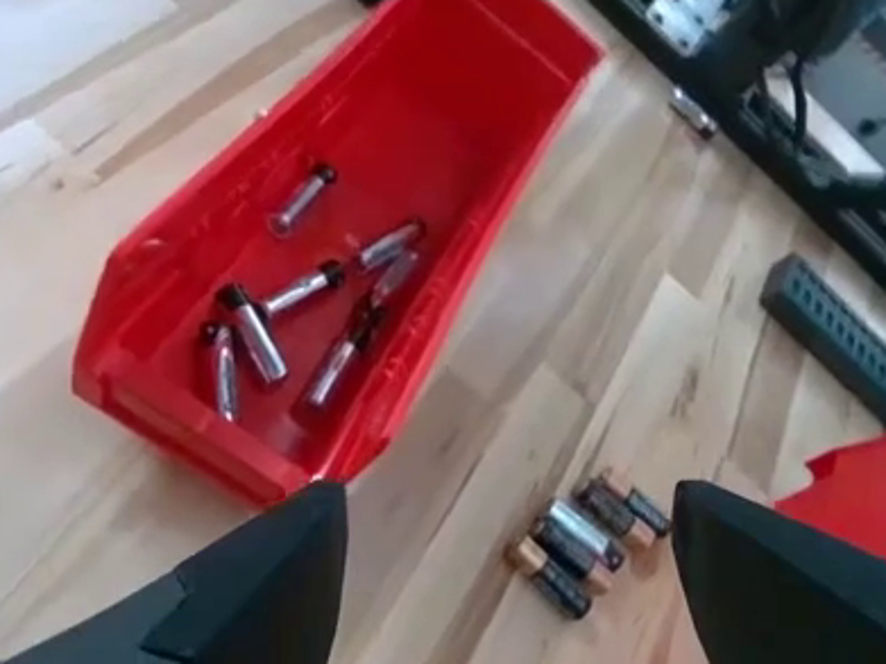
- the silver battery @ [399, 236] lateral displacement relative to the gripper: 0.040 m left
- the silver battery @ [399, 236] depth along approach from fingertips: 0.295 m
